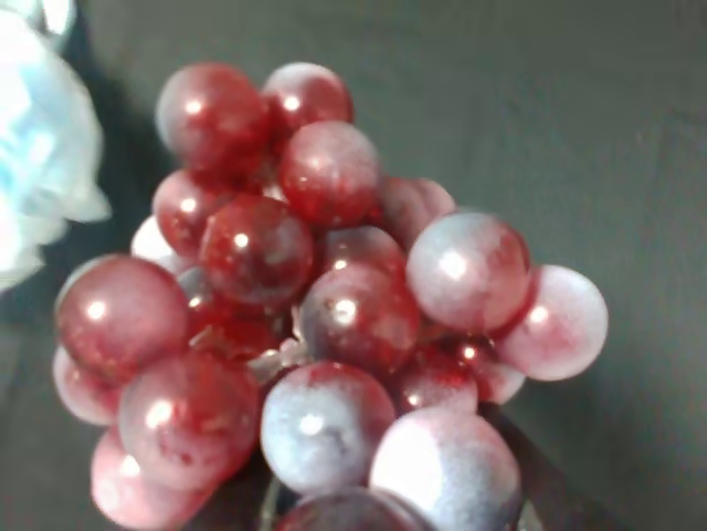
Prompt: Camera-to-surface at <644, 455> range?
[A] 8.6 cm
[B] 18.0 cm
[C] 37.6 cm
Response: C

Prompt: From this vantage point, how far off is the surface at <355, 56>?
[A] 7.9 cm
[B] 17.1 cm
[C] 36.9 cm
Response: C

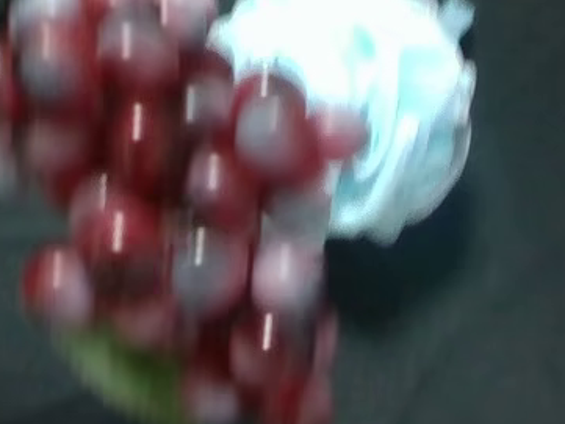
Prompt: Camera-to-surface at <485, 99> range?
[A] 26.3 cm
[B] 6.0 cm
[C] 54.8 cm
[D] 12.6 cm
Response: C

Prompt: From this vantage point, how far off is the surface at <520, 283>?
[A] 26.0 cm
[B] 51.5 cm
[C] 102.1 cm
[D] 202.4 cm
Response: B

